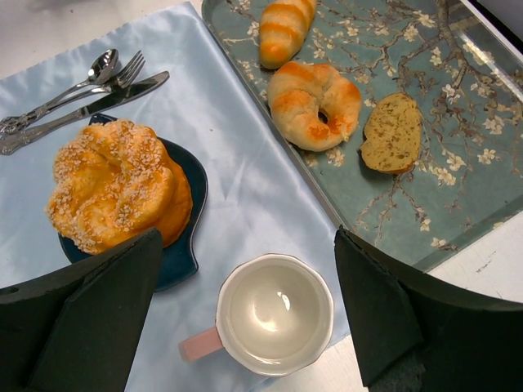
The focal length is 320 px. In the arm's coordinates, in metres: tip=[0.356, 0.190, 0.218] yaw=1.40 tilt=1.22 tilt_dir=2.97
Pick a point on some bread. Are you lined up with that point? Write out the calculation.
Bread: pixel (389, 149)
Where the gripper would land if lowered straight down: (252, 263)
Offset right in the picture ≈ 0.142 m
Offset up in the picture ≈ 0.132 m
Picture right, in the arm's axes = (cos(yaw), sin(yaw)) = (cos(1.40), sin(1.40)) = (0.170, 0.985)
Picture up, in the arm's axes = (-sin(yaw), cos(yaw)) = (-0.985, 0.170)
Move = offset right * picture right + offset up * picture up = 0.142 * (0.170, 0.985) + 0.132 * (-0.985, 0.170) = (-0.106, 0.162) m
New position = tip + move = (0.356, 0.190) + (-0.106, 0.162) = (0.250, 0.352) m
Length of the move = sqrt((-0.106)^2 + 0.162^2) = 0.194 m
Lined up (within 0.02 m)? 0.194 >= 0.02, so no
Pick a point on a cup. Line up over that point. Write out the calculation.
Cup: pixel (274, 312)
Where the gripper would land if lowered straight down: (252, 263)
Offset right in the picture ≈ 0.021 m
Offset up in the picture ≈ -0.034 m
Picture right, in the arm's axes = (cos(yaw), sin(yaw)) = (cos(1.40), sin(1.40)) = (0.170, 0.985)
Picture up, in the arm's axes = (-sin(yaw), cos(yaw)) = (-0.985, 0.170)
Move = offset right * picture right + offset up * picture up = 0.021 * (0.170, 0.985) + (-0.034) * (-0.985, 0.170) = (0.037, 0.015) m
New position = tip + move = (0.356, 0.190) + (0.037, 0.015) = (0.393, 0.205) m
Length of the move = sqrt(0.037^2 + 0.015^2) = 0.040 m
Lined up to begin with (within 0.02 m)? 0.040 >= 0.02, so no
